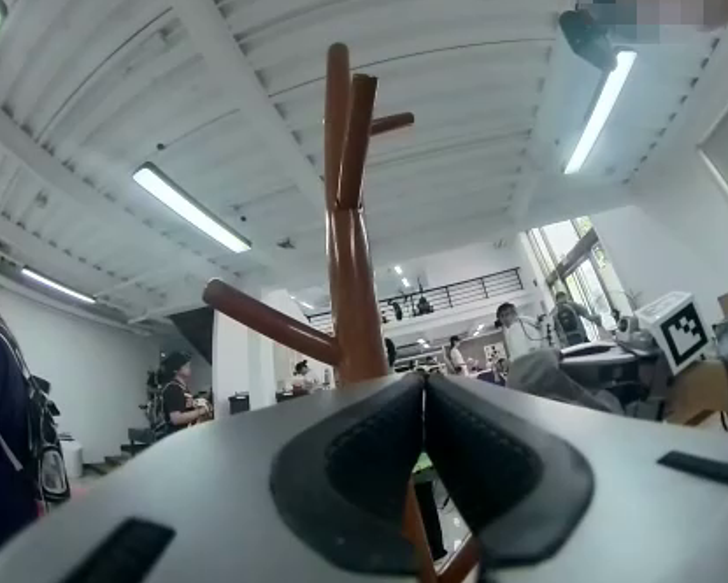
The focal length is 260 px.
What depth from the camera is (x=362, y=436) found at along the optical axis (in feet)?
0.263

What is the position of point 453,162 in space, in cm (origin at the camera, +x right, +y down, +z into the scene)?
(76.6, -113.6, 205.4)

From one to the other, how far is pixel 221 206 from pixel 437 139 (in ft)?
6.633

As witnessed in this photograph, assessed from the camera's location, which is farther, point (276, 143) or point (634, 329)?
point (276, 143)

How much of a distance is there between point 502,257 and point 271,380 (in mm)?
4363

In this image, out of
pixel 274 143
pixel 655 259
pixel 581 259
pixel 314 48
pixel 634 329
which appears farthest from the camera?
pixel 581 259

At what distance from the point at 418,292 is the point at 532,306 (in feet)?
7.374

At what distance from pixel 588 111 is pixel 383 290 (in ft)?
12.887

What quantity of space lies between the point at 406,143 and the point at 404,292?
3.149m

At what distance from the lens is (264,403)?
10.324ft

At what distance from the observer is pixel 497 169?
2.153 metres

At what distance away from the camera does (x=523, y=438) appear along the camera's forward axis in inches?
2.62

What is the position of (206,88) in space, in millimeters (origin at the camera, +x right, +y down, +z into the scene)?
(-1022, -1159, 1255)

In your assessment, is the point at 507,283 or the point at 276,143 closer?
the point at 276,143

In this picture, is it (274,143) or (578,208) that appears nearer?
(274,143)

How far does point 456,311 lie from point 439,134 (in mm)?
3544

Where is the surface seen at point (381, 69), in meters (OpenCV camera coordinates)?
(0.050, -1.304, 1.244)

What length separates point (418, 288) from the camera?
15.406 ft

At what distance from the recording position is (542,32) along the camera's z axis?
2.934 ft

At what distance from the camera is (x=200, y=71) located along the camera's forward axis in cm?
113.9

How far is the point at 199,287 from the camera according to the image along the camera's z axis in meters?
3.922

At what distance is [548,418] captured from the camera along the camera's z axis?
0.069 meters

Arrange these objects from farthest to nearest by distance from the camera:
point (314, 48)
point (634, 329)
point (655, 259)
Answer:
point (655, 259) > point (314, 48) > point (634, 329)
